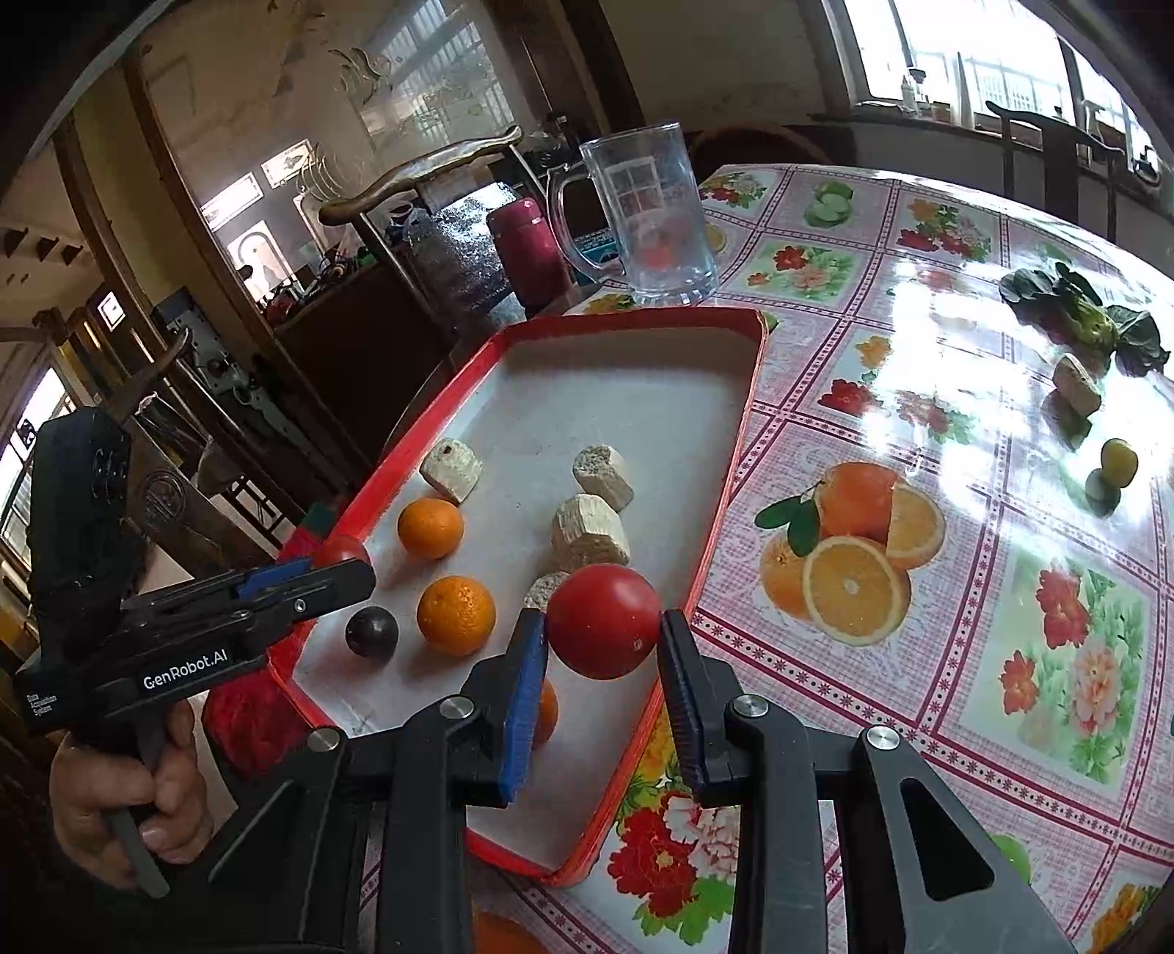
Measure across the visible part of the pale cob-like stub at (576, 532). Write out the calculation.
Physical size ~ 2.9 cm
Edges: (551, 535), (622, 527)
Size in the image = sqrt((622 - 551)**2 + (535 - 527)**2) = 71 px
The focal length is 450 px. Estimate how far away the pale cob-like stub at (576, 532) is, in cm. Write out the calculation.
Depth = focal length * physical size / size in the image = 450 * 2.9 / 71 = 18.4 cm
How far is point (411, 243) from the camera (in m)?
0.61
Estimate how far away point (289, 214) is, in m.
3.14
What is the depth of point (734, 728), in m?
0.07
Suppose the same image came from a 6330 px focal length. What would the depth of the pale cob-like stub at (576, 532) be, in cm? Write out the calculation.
Depth = focal length * physical size / size in the image = 6330 * 2.9 / 71 = 258.5 cm
